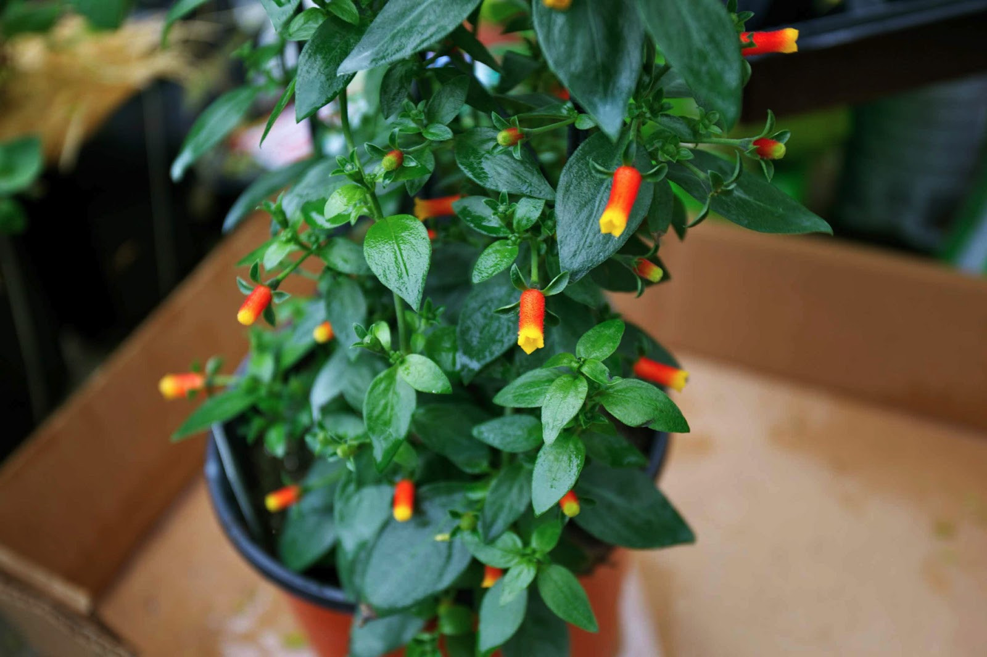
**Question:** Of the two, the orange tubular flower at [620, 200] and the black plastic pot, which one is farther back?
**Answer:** the black plastic pot

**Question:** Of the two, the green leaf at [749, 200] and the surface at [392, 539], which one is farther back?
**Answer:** the surface at [392, 539]

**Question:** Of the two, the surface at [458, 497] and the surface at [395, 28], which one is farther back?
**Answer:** the surface at [458, 497]

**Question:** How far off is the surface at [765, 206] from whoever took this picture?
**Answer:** about 339 millimeters

